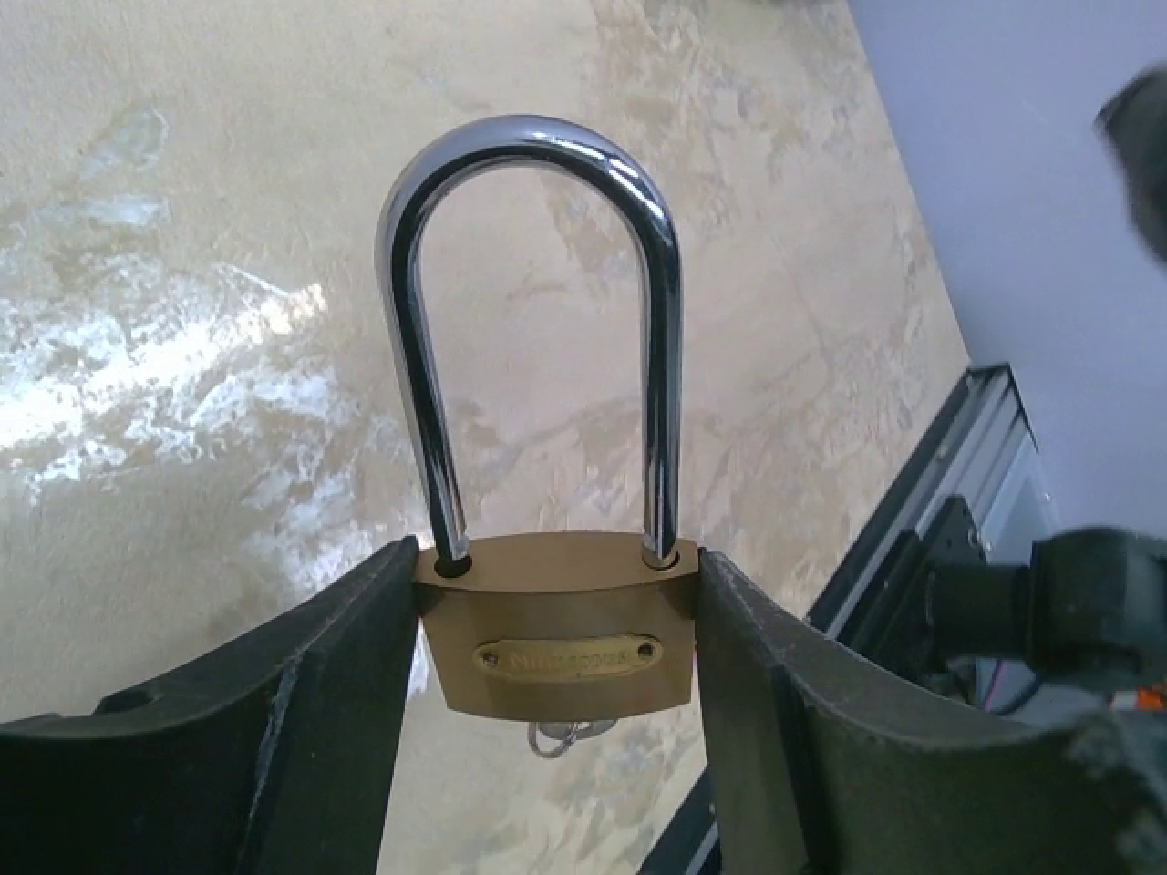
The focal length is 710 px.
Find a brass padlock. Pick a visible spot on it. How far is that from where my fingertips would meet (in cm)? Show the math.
Where the fingertips would meet: at (555, 560), depth ≈ 14.8 cm
Brass padlock: at (549, 624), depth ≈ 13.6 cm
Forward = object depth - fingertip depth = 13.6 - 14.8 = -1.2 cm
Right of the fingertips ≈ -0.1 cm
Down from the fingertips ≈ 1.0 cm
Distance = √(forward² + right² + down²) = √((-1.2)² + (-0.1)² + 1.0²) = 1.6 cm
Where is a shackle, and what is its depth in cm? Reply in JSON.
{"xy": [529, 141], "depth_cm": 9.6}
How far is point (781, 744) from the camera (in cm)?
7.7
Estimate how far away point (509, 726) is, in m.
0.270
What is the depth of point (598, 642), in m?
0.138
